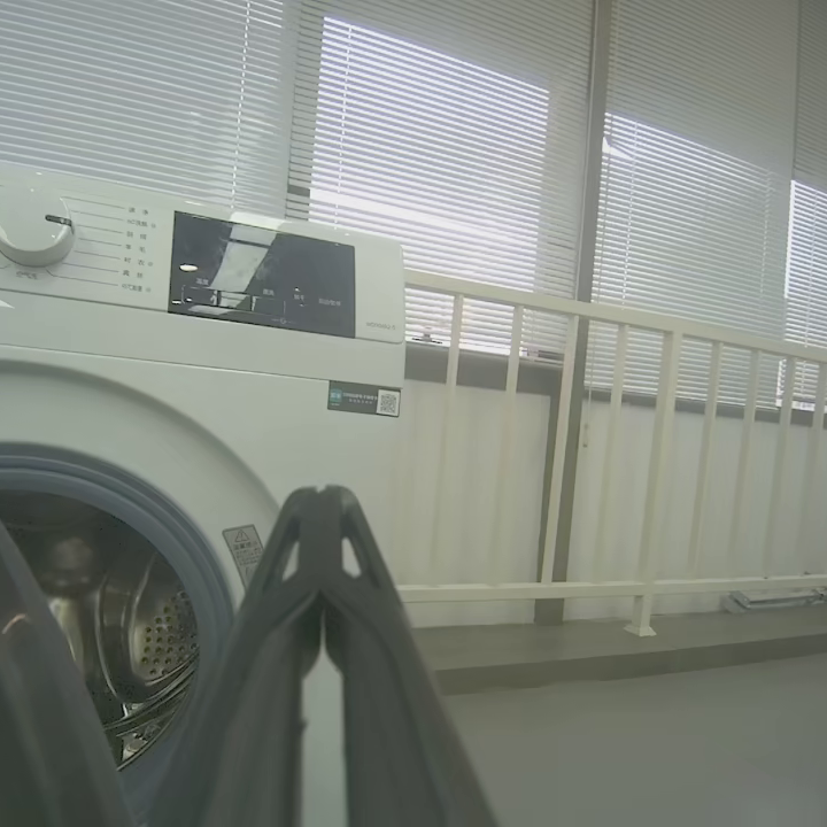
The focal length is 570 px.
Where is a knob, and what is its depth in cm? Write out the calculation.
Position in the image: (29, 216)
Opposite edges: (31, 187), (31, 265)
Size in the image = 265 - 187 = 78 px
Actual size ≈ 5.1 cm
Depth = focal length × actual size / size in the image = 570 × 5.1 / 78 = 37.3 cm
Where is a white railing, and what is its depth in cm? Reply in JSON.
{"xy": [825, 553], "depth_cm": 204.7}
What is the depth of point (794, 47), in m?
2.118
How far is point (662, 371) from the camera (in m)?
1.764
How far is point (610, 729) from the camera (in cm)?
129.1
